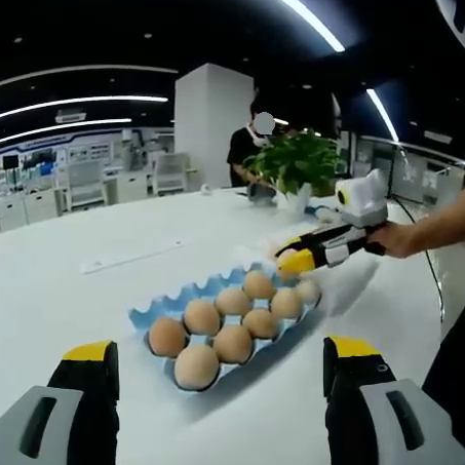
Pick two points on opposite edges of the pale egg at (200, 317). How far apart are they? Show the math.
Real size: about 4.0 cm
Endpoints: (184, 317), (220, 317)
Size in the image = 220 - 184 = 36 px
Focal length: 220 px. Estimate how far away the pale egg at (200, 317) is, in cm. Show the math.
Depth = focal length * real size / size in the image = 220 * 4.0 / 36 = 24.4 cm
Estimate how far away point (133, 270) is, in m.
0.406
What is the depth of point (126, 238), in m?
0.556
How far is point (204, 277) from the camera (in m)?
0.389
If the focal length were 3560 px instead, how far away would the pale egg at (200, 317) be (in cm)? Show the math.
Depth = focal length * real size / size in the image = 3560 * 4.0 / 36 = 395.6 cm
